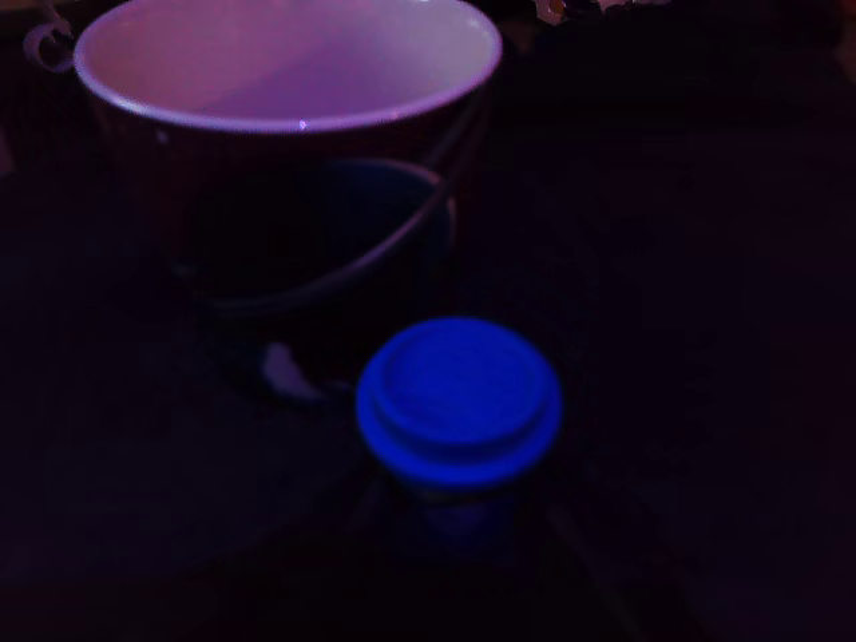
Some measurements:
the bright blue coffee capsule aperture needed:
36 mm
the bright blue coffee capsule range from camera:
104 mm
